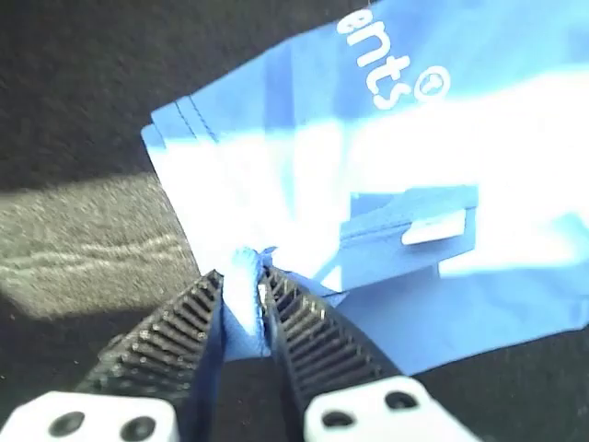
What's the z-distance of the spot at 510,159 from the camera?
=> 15.2 centimetres
Give me the range from the camera to the spot at 495,173.
=> 15.2 centimetres
Depth of the spot at 390,133 from the viewer?
=> 15.2 centimetres
The spot at 41,98 or the spot at 459,379: which one is nearer the camera?
=> The spot at 41,98
In the actual world, the spot at 495,173 is how far from the spot at 41,98?
=> 18.5 centimetres
Find which of the spot at 320,391 and the spot at 123,58 lies farther from the camera.
=> The spot at 123,58
How far do you reckon the spot at 459,379 is from the spot at 390,133?
=> 14.2 centimetres
